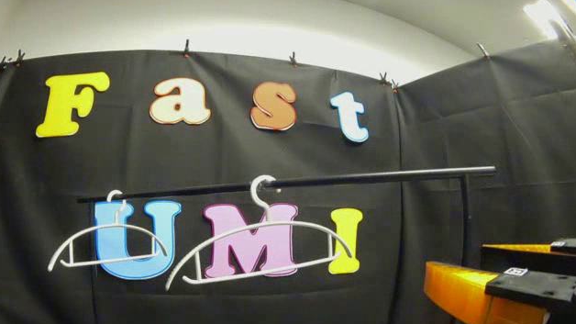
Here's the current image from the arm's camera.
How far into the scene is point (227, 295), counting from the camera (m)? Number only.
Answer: 0.890
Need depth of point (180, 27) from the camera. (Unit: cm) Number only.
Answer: 140.2
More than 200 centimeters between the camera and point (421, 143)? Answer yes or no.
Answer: no
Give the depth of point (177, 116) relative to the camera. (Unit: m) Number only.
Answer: 1.072
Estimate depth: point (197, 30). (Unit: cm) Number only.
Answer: 142.8
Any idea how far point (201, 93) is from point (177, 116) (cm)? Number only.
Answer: 15.6
